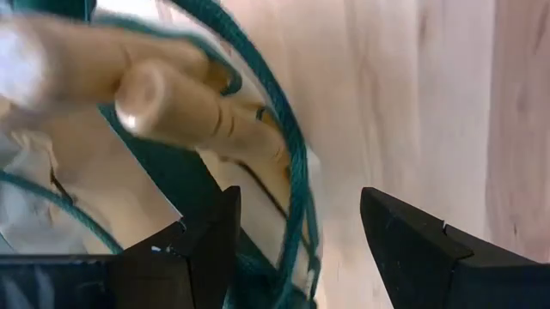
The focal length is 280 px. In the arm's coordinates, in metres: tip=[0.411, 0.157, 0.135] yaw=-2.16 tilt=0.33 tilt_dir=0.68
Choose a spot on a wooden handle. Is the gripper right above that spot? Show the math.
Wooden handle: at (173, 111)
Where the gripper would land: (338, 143)
Gap right in the picture ≈ -0.022 m
Gap up in the picture ≈ 0.040 m
Picture right, in the arm's axes = (cos(yaw), sin(yaw)) = (cos(-2.16), sin(-2.16)) = (-0.556, -0.831)
Picture up, in the arm's axes = (-sin(yaw), cos(yaw)) = (0.831, -0.556)
Move = gap right · picture right + gap up · picture up = -0.022 · (-0.556, -0.831) + 0.040 · (0.831, -0.556) = (0.045, -0.004) m
New position = tip + move = (0.411, 0.157) + (0.045, -0.004) = (0.456, 0.153) m
Distance to move = √(0.045² + (-0.004)²) = 0.045 m
Lined up (within 0.02 m)? 0.045 ≥ 0.02, so no
